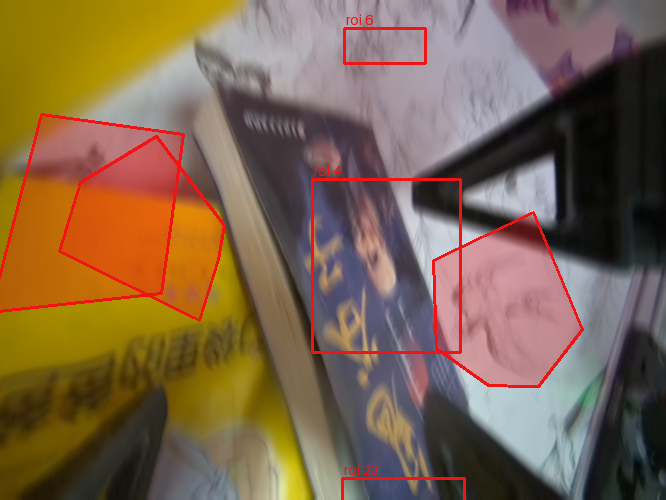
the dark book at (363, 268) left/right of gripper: Right.
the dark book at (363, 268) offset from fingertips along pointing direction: 77 mm.
